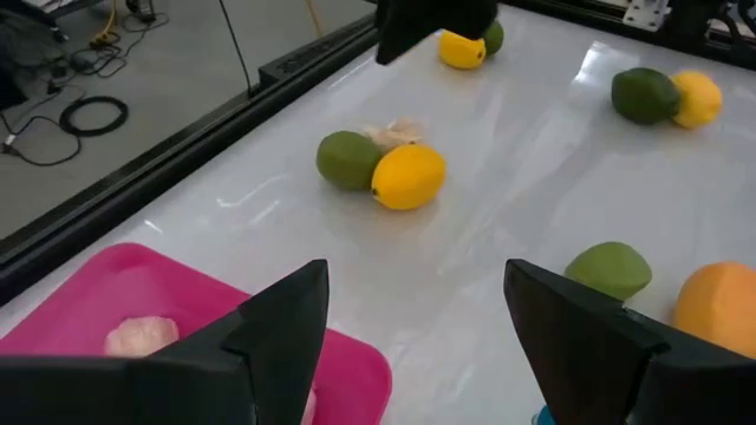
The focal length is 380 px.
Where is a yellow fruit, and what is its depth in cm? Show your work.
Pixel: (410, 170)
Opposite edges: (373, 177), (444, 177)
Size in pixels = 444 - 373 = 71 px
Real size ≈ 6.0 cm
Distance = focal length * real size / size in pixels = 380 * 6.0 / 71 = 32.1 cm
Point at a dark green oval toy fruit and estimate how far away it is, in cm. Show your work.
Pixel: (644, 90)
Opposite edges: (645, 69), (645, 124)
Size in pixels = 124 - 69 = 55 px
Real size ≈ 6.0 cm
Distance = focal length * real size / size in pixels = 380 * 6.0 / 55 = 41.5 cm
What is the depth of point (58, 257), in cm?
28.7
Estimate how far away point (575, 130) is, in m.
0.421
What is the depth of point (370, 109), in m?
0.434
